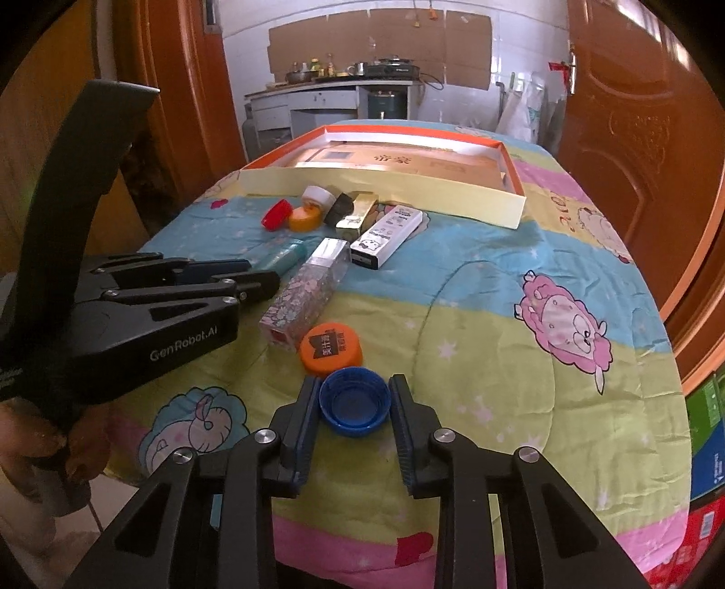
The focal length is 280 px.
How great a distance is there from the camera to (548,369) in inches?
4.99

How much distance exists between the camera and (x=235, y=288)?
0.134m

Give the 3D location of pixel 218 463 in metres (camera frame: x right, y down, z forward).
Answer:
(-0.039, 0.043, 0.063)

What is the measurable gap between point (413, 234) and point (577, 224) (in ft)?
0.677

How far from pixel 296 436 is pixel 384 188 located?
22.6cm

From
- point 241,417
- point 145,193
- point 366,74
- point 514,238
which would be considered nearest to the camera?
point 241,417

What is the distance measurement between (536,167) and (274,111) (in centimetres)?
192.3

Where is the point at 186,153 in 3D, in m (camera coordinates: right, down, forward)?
(-0.231, -0.210, 0.280)

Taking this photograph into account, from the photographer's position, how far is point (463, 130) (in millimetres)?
521

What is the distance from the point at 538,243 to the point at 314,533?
25.0 centimetres

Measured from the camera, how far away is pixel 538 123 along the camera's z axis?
1.023 metres

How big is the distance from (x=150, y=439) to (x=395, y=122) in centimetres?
75.3

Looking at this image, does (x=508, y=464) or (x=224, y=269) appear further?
(x=224, y=269)

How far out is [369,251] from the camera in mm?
185

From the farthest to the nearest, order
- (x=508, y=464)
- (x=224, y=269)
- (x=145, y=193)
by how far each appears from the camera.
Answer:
1. (x=145, y=193)
2. (x=224, y=269)
3. (x=508, y=464)

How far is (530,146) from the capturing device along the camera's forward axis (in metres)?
0.483

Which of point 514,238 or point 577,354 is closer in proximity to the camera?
point 577,354

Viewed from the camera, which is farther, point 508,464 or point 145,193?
point 145,193

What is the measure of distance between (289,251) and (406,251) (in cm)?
8.5

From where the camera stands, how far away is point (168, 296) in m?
0.099

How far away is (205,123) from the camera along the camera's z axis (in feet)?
0.934

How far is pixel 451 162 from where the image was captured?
1.038ft

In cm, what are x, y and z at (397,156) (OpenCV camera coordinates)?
(5.2, -20.3, 32.7)
